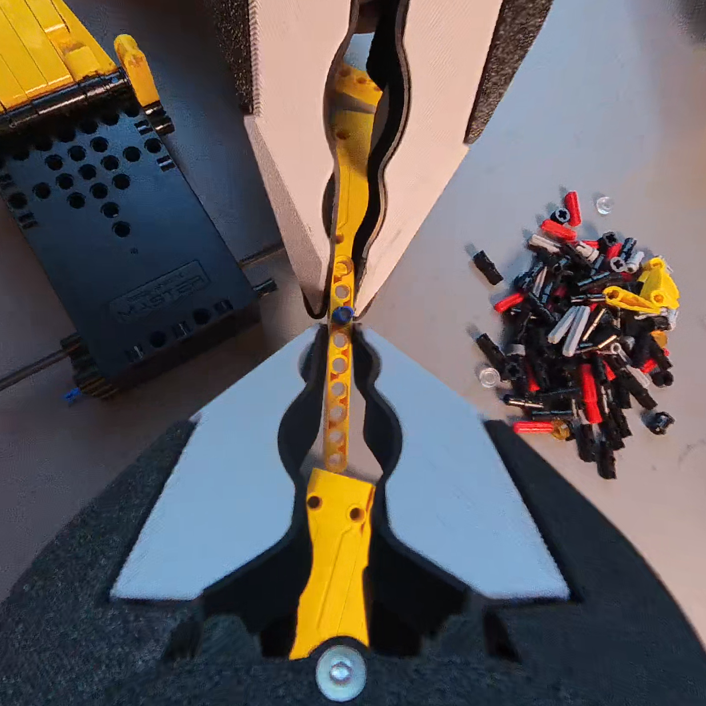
Q1. i need the depth for the spot at pixel (204, 514)
Use a full sentence.
A1. Seen from the camera, the spot at pixel (204, 514) lies at a depth of 7.3 cm.

Q2. i need the depth for the spot at pixel (19, 271)
Use a full sentence.
A2. Seen from the camera, the spot at pixel (19, 271) lies at a depth of 17.3 cm.

Q3. i need the depth for the spot at pixel (322, 93)
Use a full sentence.
A3. Seen from the camera, the spot at pixel (322, 93) lies at a depth of 12.5 cm.

Q4. i need the depth for the spot at pixel (647, 582)
Use a full sentence.
A4. Seen from the camera, the spot at pixel (647, 582) lies at a depth of 6.4 cm.

Q5. i need the depth for the spot at pixel (33, 611)
Use a full sentence.
A5. Seen from the camera, the spot at pixel (33, 611) lies at a depth of 5.9 cm.

Q6. i need the depth for the spot at pixel (94, 576)
Use a full sentence.
A6. Seen from the camera, the spot at pixel (94, 576) lies at a depth of 6.3 cm.

Q7. Straight-line distance, the spot at pixel (647, 582) to the spot at pixel (33, 611)? Use a full sentence.
A7. From the spot at pixel (647, 582) to the spot at pixel (33, 611) it is 8.5 cm.

